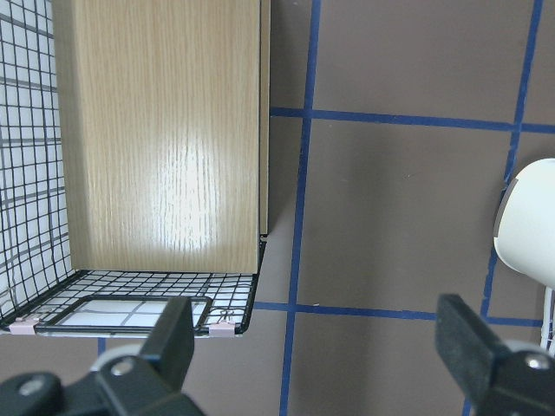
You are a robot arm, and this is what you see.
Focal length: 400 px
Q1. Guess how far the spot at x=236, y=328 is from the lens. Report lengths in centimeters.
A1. It's 31.4 centimeters away.

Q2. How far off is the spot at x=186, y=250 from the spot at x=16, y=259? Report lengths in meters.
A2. The distance is about 0.164 meters.

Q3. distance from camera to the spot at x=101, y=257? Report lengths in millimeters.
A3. Maybe 413 millimeters.

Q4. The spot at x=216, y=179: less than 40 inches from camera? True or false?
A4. true

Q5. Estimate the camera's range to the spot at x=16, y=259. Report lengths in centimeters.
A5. 39.0 centimeters, roughly.

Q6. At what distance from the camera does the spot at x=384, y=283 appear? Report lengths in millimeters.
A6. I'd estimate 491 millimeters.

